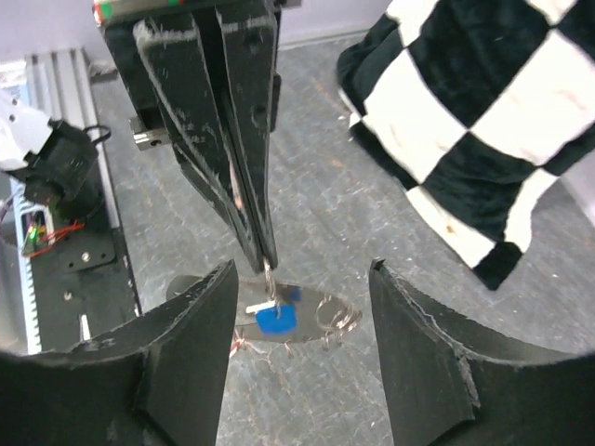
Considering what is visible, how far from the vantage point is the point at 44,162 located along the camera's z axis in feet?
1.407

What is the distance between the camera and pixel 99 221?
0.554m

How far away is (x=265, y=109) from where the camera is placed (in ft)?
0.578

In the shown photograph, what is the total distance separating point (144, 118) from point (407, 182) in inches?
19.29

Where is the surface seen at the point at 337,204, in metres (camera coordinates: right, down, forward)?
(0.062, -0.028, 0.614)

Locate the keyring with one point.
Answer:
(324,311)

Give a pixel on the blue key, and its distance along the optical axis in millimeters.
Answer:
(274, 320), 221 millimeters

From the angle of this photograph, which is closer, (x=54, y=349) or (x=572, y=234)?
(x=54, y=349)

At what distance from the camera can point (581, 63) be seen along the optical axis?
440 millimetres

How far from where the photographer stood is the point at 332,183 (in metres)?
0.630

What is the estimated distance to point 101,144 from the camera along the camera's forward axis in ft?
2.019

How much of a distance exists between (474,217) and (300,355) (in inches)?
12.56

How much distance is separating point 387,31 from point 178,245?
18.86 inches

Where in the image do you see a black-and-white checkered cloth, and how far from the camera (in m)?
[511,102], 0.481 m

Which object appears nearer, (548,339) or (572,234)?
(548,339)

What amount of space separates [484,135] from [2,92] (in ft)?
1.795

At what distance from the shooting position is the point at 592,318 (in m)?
0.571

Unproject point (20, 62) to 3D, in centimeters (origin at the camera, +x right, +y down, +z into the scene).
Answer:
(-46.1, -26.8, 67.8)

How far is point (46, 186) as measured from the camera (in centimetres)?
44.4

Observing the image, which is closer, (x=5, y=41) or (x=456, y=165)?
(x=456, y=165)
